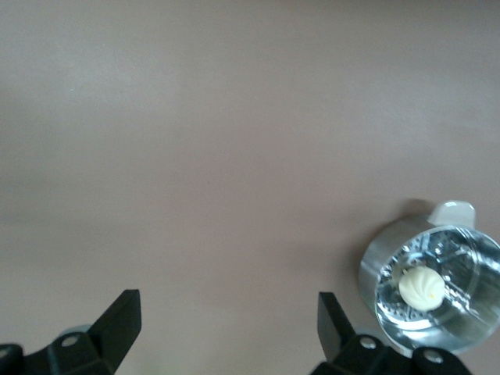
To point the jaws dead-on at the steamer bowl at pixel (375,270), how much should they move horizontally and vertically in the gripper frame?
Right 22.3cm, down 11.9cm.
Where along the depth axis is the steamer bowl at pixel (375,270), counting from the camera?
51.0cm.
